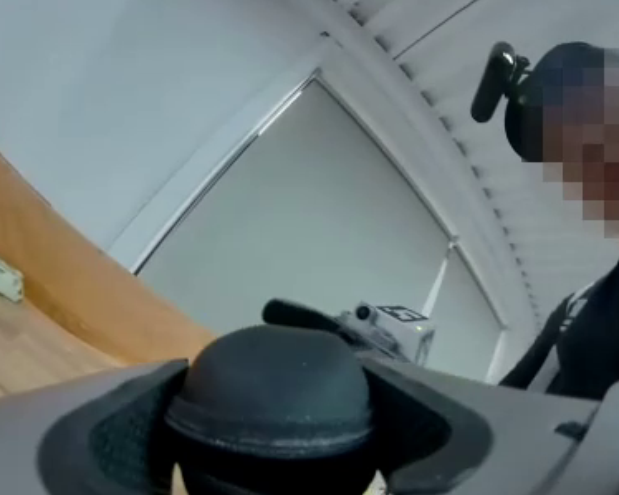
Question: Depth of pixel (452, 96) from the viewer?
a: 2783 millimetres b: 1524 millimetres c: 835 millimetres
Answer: b

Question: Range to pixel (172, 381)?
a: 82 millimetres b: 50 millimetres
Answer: a

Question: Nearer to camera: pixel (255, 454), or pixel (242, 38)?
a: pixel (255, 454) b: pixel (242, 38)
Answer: a

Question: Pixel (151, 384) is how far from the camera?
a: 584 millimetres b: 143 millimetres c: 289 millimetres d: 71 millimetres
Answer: d

